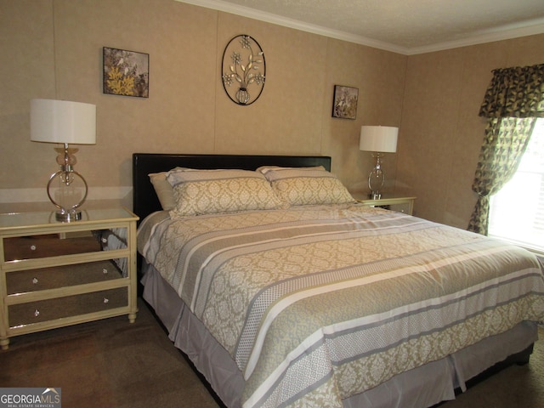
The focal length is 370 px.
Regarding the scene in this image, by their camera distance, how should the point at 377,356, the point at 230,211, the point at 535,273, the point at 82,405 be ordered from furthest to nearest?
the point at 230,211 > the point at 535,273 > the point at 82,405 > the point at 377,356

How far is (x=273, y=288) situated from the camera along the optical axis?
4.89ft

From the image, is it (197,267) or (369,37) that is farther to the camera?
(369,37)

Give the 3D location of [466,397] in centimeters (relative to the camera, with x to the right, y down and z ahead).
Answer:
(105, 105, 199)

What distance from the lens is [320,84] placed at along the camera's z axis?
388cm

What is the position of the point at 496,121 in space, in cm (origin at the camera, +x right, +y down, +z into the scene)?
(220, -80, 360)

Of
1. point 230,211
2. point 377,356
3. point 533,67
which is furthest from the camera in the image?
point 533,67

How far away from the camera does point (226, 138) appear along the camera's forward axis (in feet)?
11.1

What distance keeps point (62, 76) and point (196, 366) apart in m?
2.18

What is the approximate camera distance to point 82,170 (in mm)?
2785

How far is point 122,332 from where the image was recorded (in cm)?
244

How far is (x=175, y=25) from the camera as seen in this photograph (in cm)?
296

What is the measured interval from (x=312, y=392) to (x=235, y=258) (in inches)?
28.5

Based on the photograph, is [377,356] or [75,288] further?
[75,288]

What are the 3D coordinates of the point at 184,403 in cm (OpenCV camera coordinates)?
(-44, 100, 185)

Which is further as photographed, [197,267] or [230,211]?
[230,211]

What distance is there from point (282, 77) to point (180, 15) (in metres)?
1.10

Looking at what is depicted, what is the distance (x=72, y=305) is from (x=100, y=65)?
67.8 inches

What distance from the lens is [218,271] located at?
69.4 inches

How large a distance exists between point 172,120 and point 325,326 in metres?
2.33

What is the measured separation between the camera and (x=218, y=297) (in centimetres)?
171

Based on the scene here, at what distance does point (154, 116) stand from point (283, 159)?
1275 mm

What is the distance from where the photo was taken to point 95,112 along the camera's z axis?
2.49 meters
